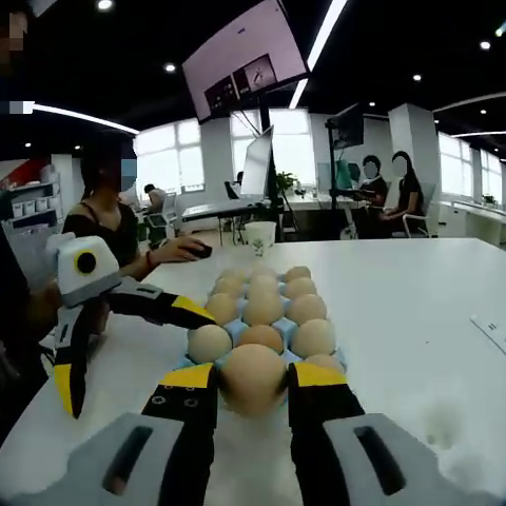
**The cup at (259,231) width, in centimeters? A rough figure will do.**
approximately 6 cm

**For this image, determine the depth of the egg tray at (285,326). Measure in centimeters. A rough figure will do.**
approximately 21 cm

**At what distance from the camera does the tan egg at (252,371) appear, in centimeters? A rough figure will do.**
approximately 10 cm

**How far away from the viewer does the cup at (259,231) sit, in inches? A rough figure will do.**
approximately 19 in

